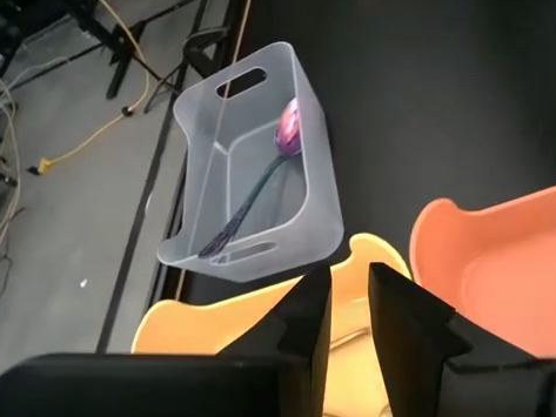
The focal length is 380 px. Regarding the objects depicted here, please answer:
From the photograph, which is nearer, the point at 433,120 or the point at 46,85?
the point at 433,120

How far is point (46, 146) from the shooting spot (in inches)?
112.88

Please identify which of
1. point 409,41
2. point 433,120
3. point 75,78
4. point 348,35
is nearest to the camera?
point 433,120

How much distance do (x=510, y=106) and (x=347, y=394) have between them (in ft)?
0.844

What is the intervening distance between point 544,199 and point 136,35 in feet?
10.738

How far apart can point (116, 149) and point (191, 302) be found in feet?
7.200

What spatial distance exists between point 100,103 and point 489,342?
3.046m

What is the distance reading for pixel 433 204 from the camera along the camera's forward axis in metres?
0.206

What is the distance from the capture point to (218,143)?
0.434 metres

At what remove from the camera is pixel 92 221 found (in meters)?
2.150

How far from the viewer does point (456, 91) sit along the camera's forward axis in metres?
0.327

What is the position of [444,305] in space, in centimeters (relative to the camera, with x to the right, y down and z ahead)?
(3.4, 2.0, 7.4)

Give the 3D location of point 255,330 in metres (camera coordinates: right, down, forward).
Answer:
(-0.004, 0.021, 0.066)

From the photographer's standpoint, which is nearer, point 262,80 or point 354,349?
point 354,349

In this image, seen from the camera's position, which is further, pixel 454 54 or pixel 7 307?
pixel 7 307

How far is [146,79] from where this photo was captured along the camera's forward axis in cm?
255.5

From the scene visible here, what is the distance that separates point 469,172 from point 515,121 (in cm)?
5.5

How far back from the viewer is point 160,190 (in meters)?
1.949

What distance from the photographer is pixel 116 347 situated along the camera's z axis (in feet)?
5.340

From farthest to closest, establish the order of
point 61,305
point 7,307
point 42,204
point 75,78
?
point 75,78, point 42,204, point 7,307, point 61,305

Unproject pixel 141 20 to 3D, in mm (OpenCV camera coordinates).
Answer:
(-1045, -1453, 3040)

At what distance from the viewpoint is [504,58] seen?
0.315m

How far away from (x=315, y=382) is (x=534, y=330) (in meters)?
0.221
